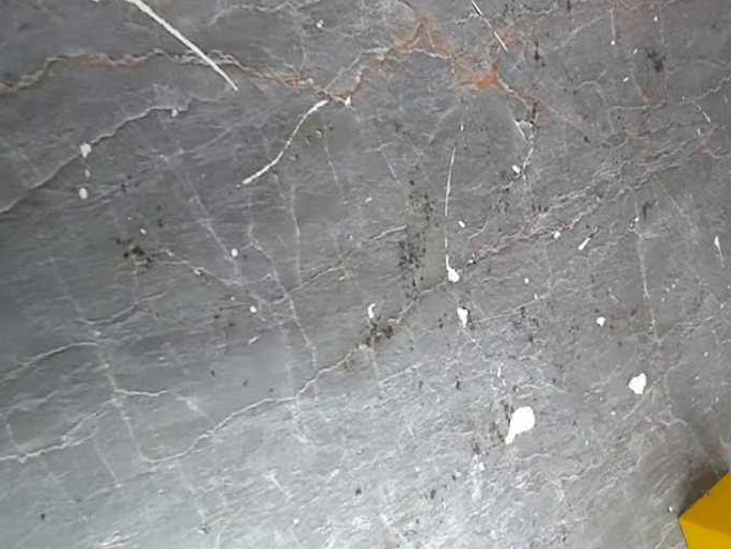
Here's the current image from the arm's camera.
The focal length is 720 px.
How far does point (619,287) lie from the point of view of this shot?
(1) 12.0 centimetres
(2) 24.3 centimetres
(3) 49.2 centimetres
2
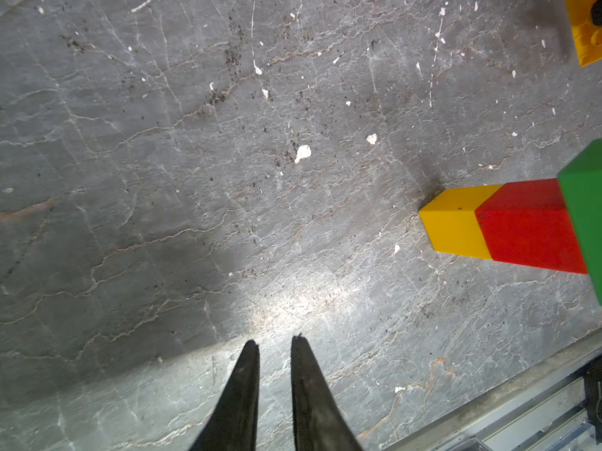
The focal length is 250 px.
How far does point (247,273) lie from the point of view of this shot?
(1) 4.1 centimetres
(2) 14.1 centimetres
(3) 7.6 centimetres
2
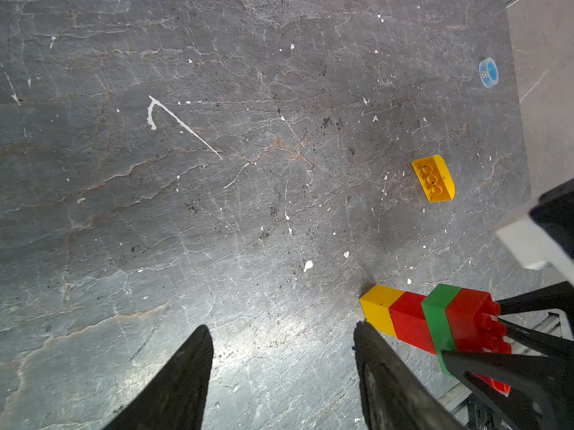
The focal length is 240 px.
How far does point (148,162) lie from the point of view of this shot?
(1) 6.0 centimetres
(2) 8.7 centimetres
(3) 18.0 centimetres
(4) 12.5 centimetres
3
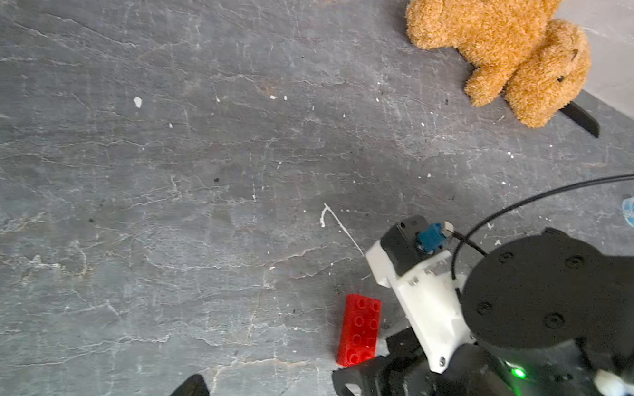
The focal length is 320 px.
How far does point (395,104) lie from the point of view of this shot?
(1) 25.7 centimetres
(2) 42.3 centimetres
2
